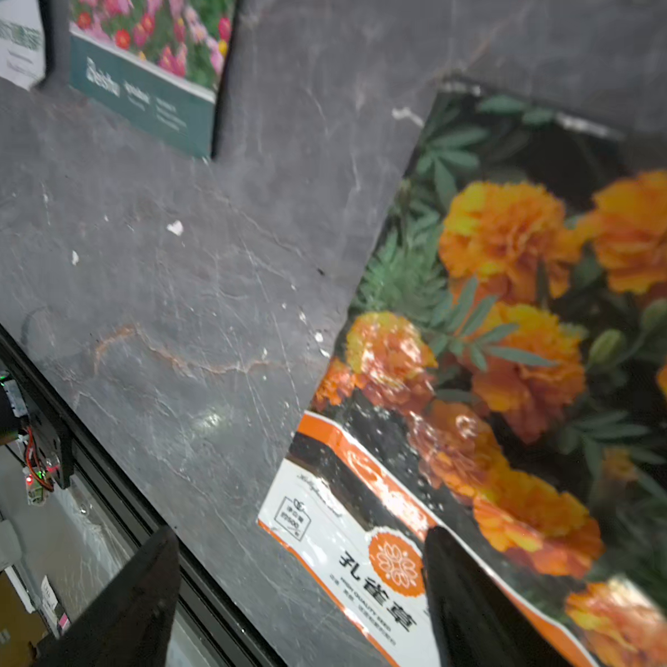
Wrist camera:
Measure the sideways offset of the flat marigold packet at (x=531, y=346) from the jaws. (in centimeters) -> Right by 5.7 centimeters
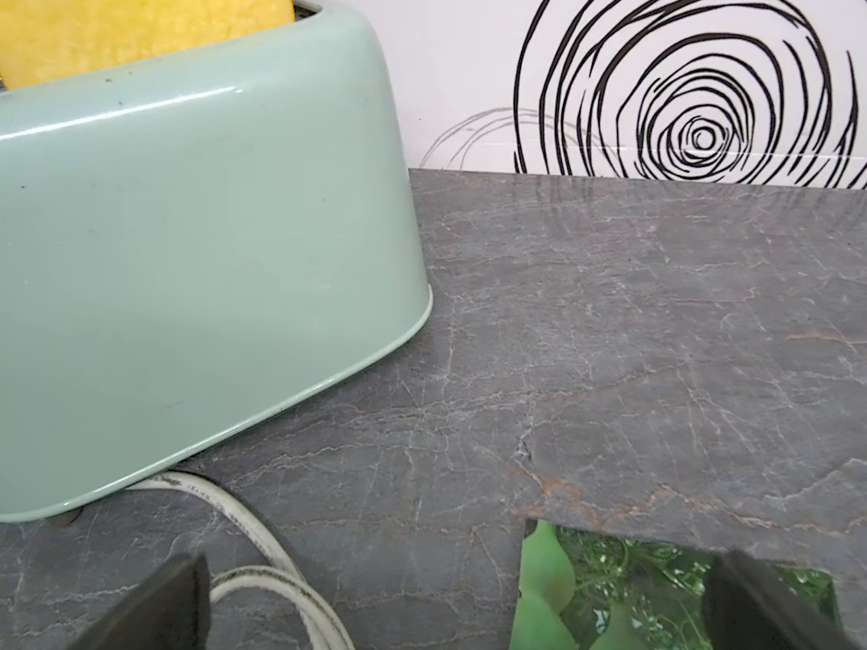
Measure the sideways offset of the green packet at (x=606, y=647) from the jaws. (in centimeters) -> Right by 5.4 centimeters
